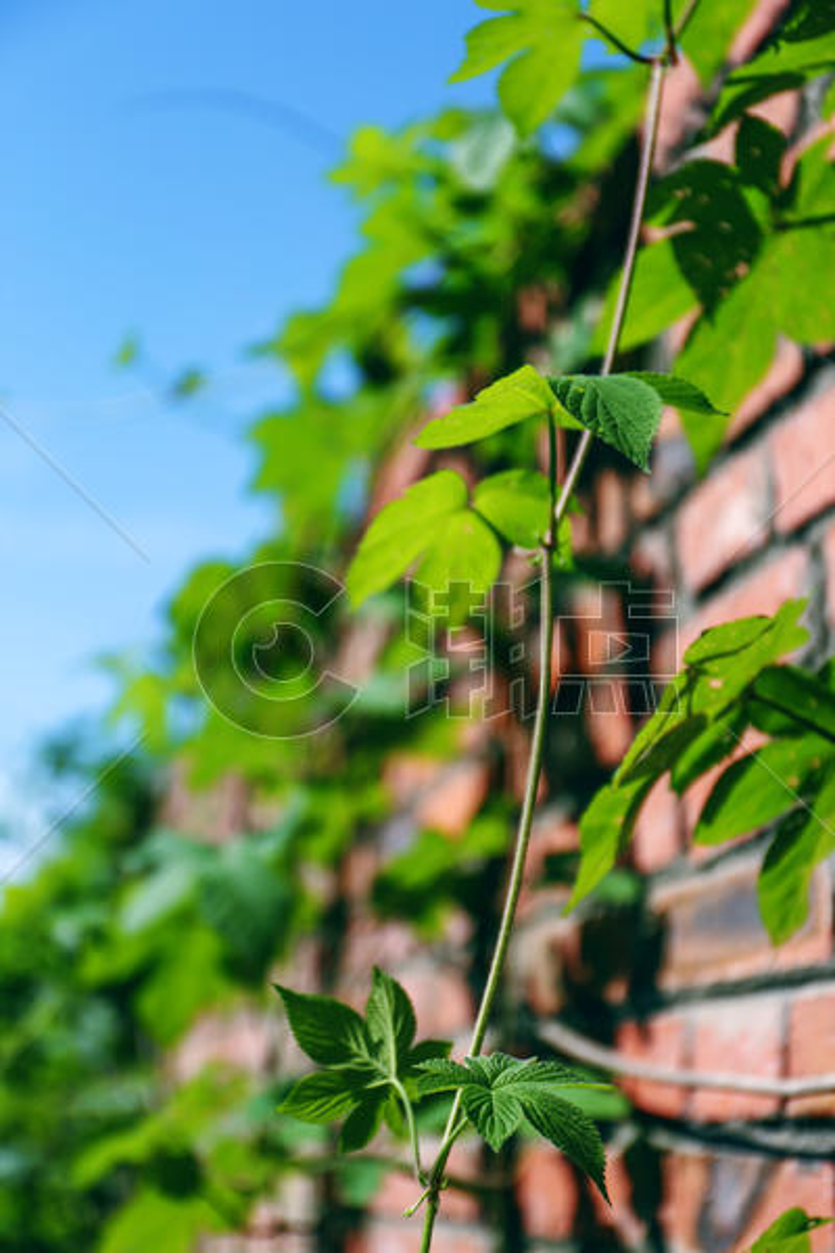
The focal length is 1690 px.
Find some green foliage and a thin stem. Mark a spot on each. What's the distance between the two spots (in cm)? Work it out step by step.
Green foliage: at (520, 1101), depth ≈ 71.5 cm
Thin stem: at (627, 268), depth ≈ 86.7 cm
Offset in the image plane ≈ 39.0 cm
Depth offset = 86.7 - 71.5 = 15.2 cm
Straight-line distance = √(offset in the image plane² + depth offset²) = √(39.0² + 15.2²) = 41.9 cm
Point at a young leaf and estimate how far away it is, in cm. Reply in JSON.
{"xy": [491, 410], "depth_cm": 78.7}
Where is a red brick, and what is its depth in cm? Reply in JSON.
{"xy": [723, 518], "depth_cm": 124.2}
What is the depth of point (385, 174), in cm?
171.8
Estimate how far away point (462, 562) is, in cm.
91.2
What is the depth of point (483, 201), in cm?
167.3
